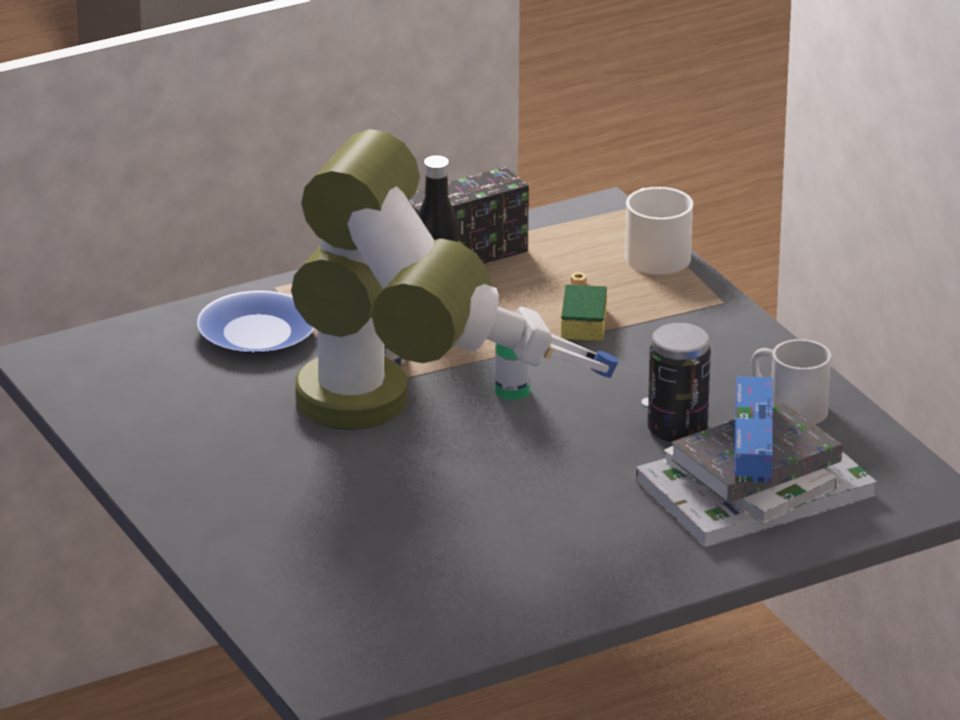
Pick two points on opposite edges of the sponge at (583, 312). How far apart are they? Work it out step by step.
True size ≈ 5.7 cm
Opposite edges: (562, 311), (605, 313)
Size in pixels = √((605 - 562)² + (313 - 311)²) = 43 px
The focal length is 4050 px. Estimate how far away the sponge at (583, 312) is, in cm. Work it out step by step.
Depth = focal length · true size / size in pixels = 4050 · 5.7 / 43 = 536.9 cm
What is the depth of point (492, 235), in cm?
548.9
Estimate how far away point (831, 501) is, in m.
4.979
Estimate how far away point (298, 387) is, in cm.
516.2
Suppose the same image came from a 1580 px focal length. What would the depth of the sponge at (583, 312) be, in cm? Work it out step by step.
Depth = focal length · true size / size in pixels = 1580 · 5.7 / 43 = 209.4 cm
